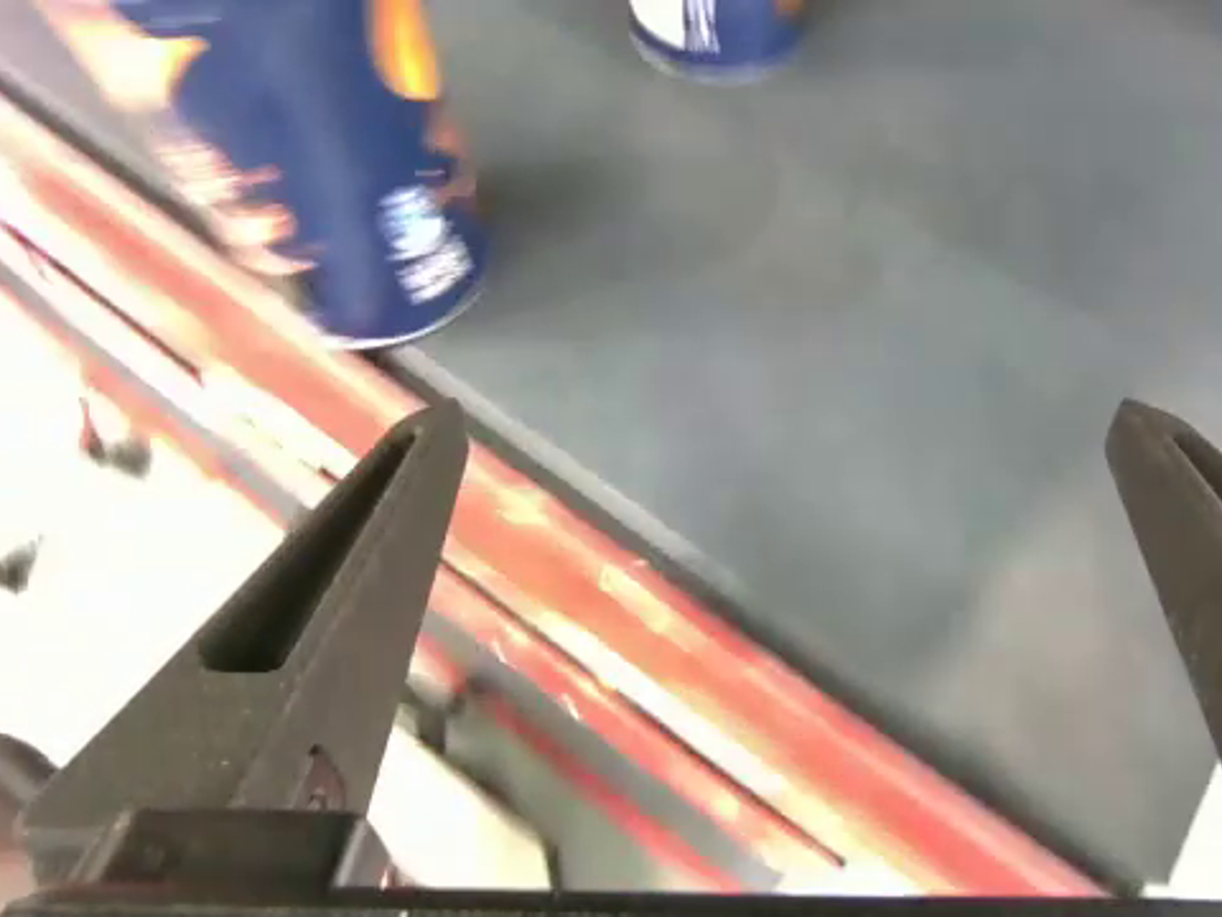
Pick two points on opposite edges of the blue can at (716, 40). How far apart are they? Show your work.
Real span ~ 5.7 cm
Edge pixels: (635, 40), (798, 40)
Span in the image = 798 - 635 = 163 px
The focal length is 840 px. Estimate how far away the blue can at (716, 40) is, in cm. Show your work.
Depth = focal length * real span / span in the image = 840 * 5.7 / 163 = 29.4 cm
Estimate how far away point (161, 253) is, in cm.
24.7
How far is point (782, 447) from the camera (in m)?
0.22
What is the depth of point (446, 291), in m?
0.23
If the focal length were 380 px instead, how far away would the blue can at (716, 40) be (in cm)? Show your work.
Depth = focal length * real span / span in the image = 380 * 5.7 / 163 = 13.3 cm
